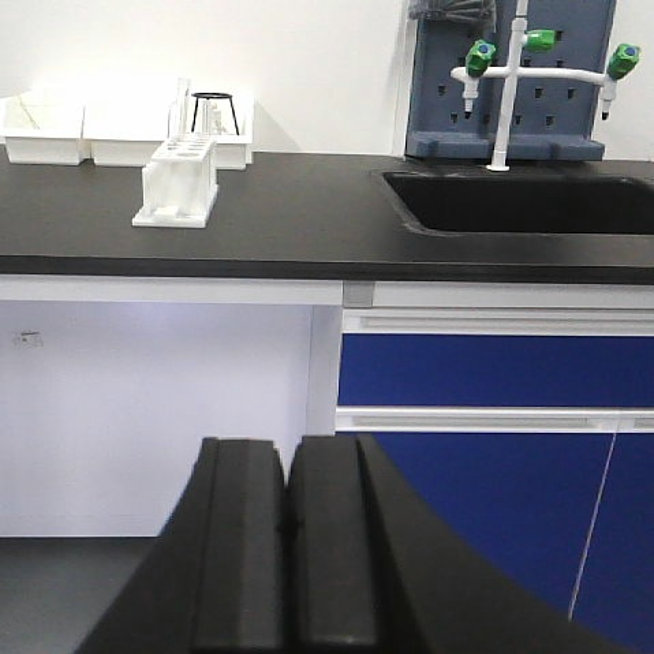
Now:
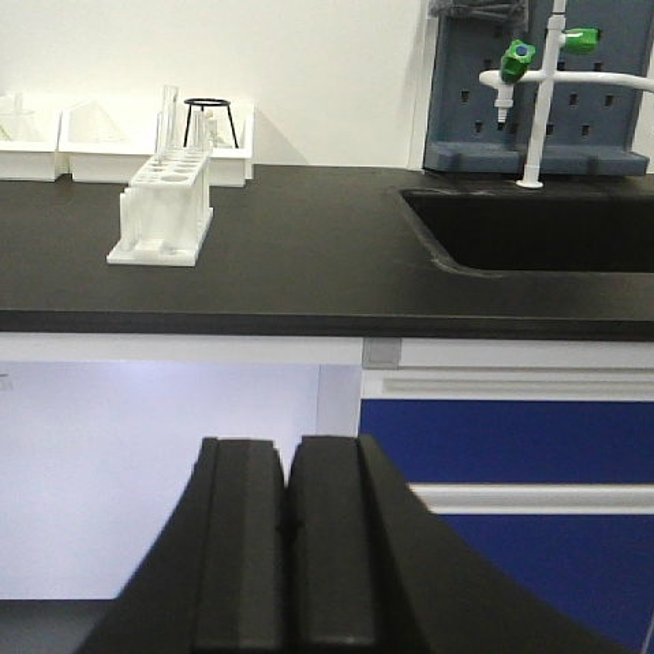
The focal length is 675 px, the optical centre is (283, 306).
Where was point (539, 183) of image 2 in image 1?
[506, 167]
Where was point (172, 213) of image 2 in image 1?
[186, 184]
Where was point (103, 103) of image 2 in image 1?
[118, 97]
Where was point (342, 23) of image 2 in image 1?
[331, 26]
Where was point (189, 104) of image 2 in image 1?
[196, 97]
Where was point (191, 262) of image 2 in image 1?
[202, 225]
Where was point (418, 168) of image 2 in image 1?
[400, 155]
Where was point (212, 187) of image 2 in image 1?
[217, 170]
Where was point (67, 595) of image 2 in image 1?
[88, 534]
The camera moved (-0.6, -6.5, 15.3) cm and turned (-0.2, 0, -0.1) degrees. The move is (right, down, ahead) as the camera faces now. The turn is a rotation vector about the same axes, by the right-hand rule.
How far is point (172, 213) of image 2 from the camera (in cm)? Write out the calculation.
In image 1: (186, 184)
Lens distortion: small
Corrected for the turn = (186, 184) rotated by (0.2, 0, 0.1) degrees = (186, 181)
Parallax in y = 181 - 213 = -32 px
Pixels from centre = 181 - 306 = -125 px
Depth = (focal length * move down - pixels from centre * move ahead) / parallax = (675 * (-6.5) - (-125) * 15.3) / (-32) = (-4387.5 - (-1912.5)) / (-32) = -2475 / (-32) = 77.3 cm
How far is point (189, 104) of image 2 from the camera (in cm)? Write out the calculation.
In image 1: (196, 97)
Lens distortion: small
Corrected for the turn = (196, 97) rotated by (0.2, 0, 0.1) degrees = (196, 94)
Parallax in y = 94 - 104 = -10 px
Pixels from centre = 94 - 306 = -212 px
Depth = (focal length * move down - pixels from centre * move ahead) / parallax = (675 * (-6.5) - (-212) * 15.3) / (-10) = (-4387.5 - (-3243.6)) / (-10) = -1143.9 / (-10) = 114.4 cm
